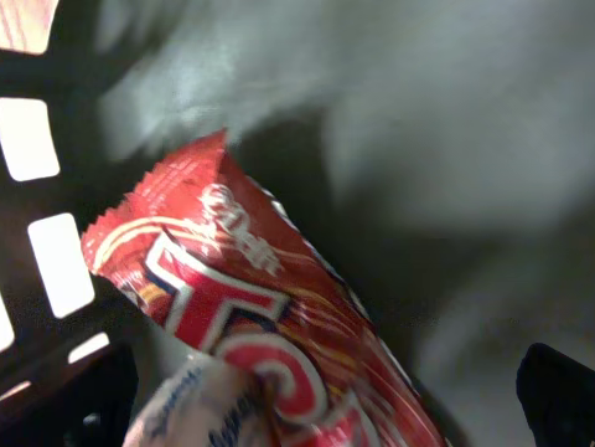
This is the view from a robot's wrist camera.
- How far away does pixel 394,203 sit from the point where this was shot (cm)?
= 11.1
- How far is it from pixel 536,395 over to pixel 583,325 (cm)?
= 3.5
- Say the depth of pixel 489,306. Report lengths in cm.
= 11.1
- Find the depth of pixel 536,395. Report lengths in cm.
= 8.5
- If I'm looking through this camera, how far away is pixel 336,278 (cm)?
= 10.1
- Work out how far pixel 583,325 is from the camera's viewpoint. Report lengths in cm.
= 10.6
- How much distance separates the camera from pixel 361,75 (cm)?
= 10.4
